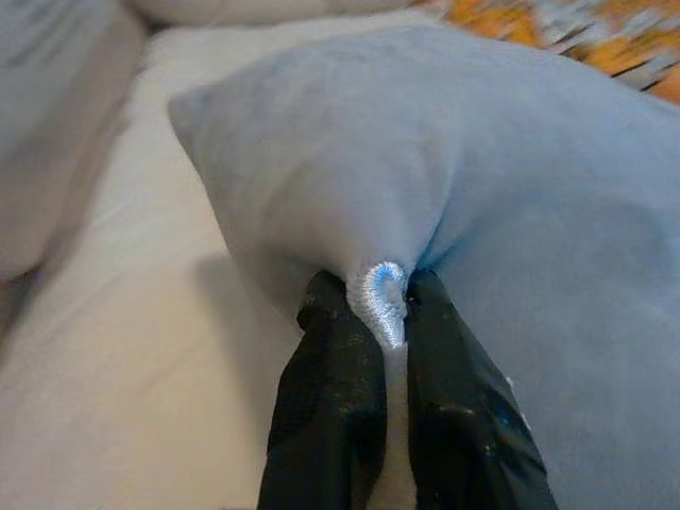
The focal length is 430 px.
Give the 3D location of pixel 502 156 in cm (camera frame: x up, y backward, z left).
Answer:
(2.8, -12.3, -4.5)

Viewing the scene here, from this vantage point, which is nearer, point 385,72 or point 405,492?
point 405,492

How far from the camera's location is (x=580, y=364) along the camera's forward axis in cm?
9.9

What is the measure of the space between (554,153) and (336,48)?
104 mm

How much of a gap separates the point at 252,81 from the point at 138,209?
0.336 m

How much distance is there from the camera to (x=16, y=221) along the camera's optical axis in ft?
1.341

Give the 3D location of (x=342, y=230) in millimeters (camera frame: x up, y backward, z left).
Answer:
(5, -87, 0)

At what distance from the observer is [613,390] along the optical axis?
0.095 meters

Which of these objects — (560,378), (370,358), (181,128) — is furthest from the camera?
(181,128)

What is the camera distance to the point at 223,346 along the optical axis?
0.335 meters

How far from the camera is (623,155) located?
0.473ft

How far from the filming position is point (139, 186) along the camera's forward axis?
0.511m

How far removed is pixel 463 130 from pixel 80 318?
0.358 metres

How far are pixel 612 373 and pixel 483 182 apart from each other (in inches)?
2.16

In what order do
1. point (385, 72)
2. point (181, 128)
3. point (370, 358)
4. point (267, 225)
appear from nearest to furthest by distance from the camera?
point (370, 358) → point (267, 225) → point (385, 72) → point (181, 128)

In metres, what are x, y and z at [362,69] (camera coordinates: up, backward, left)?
(0.070, -0.161, -0.007)

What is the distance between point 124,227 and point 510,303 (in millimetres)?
437

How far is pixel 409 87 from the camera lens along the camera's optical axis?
14.2cm

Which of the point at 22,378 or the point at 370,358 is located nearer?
the point at 370,358

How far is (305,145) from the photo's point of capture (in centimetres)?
12.4

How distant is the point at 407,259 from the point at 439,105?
6.8 cm

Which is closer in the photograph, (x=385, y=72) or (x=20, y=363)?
(x=385, y=72)

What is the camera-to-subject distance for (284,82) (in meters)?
0.177
